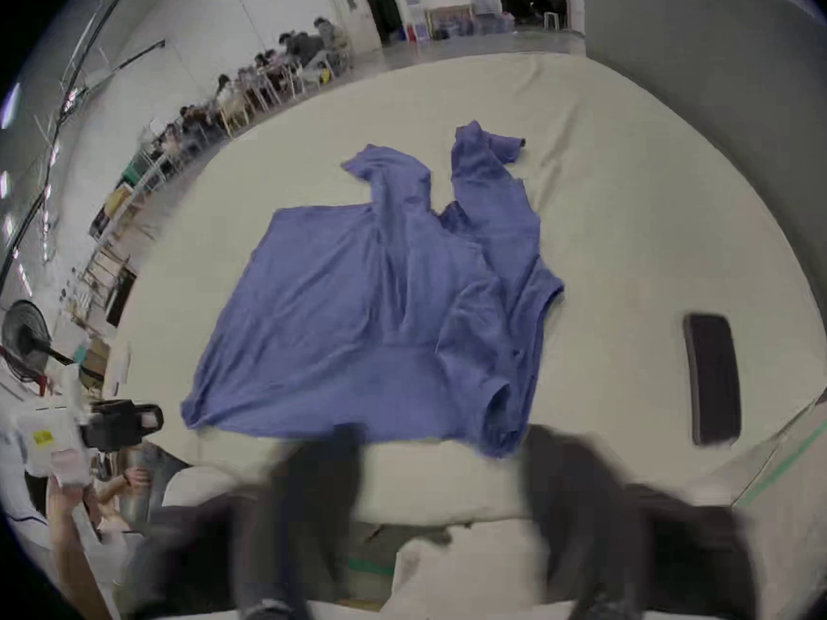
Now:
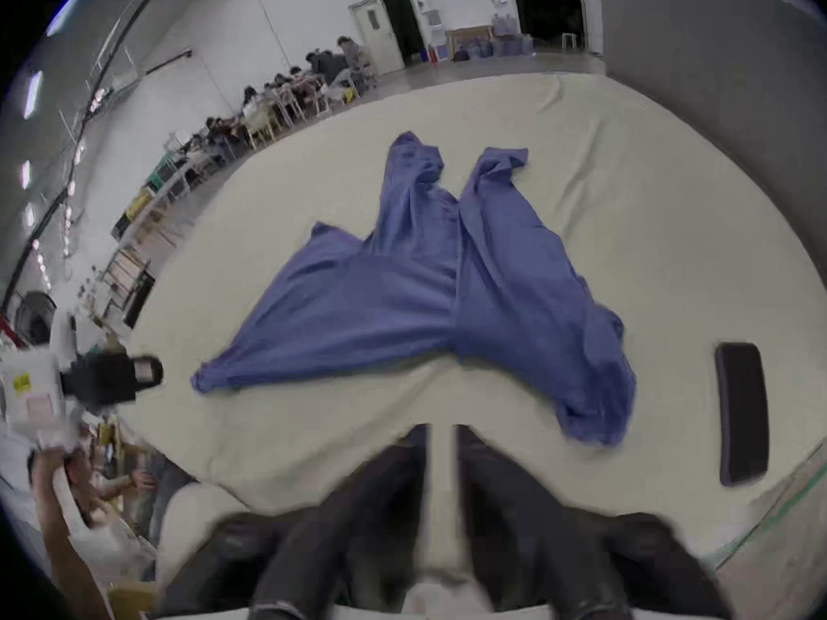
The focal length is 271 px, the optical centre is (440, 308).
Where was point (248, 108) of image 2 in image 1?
[222, 95]
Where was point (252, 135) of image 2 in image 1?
[227, 121]
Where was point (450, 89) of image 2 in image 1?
[428, 70]
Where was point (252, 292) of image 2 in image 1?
[237, 278]
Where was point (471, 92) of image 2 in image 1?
[449, 73]
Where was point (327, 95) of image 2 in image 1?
[302, 77]
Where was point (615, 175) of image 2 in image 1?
[588, 155]
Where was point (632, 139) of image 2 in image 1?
[608, 120]
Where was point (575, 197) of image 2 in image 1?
[548, 176]
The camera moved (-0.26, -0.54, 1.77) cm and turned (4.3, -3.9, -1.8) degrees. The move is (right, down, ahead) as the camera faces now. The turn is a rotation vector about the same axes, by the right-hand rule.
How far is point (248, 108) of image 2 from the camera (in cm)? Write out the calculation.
Same point in image 1: (222, 95)
Lens distortion: too large to triangulate
Estimated depth ≈ 316.8 cm
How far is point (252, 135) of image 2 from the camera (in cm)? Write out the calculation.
Same point in image 1: (227, 121)
Lens distortion: too large to triangulate
Estimated depth ≈ 373.4 cm
